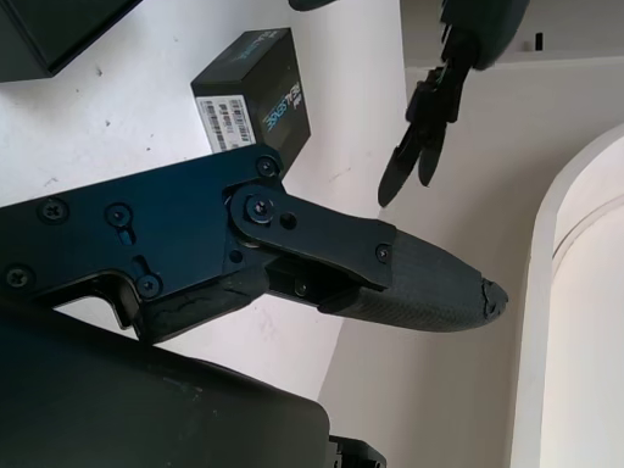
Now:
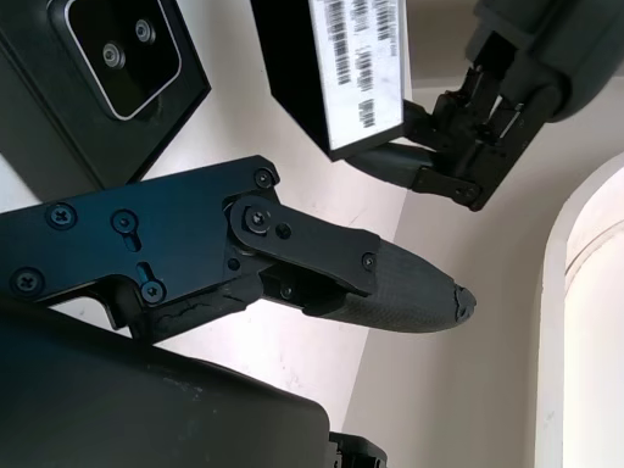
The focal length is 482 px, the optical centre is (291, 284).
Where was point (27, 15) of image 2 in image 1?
out of view
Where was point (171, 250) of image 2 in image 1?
on the gripper
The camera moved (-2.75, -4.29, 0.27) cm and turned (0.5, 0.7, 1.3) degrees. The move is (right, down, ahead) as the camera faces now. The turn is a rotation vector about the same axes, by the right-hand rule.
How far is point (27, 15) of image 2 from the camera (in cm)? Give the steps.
Match in image 1: out of view, so can't triangulate
Depth: about 15.5 cm
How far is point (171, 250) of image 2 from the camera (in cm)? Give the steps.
Match in image 1: it moves with the camera, so can't triangulate
Depth: about 8.1 cm
